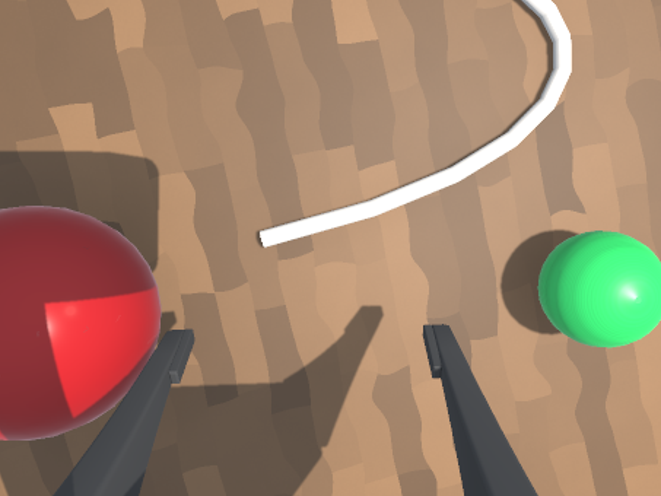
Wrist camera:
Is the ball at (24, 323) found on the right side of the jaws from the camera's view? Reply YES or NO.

NO

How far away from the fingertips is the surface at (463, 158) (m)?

~0.087 m

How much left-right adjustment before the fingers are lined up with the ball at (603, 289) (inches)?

Right 3.6 in

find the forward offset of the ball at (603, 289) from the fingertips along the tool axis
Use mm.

~9 mm

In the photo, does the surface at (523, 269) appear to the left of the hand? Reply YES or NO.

NO

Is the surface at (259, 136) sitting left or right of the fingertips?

Left

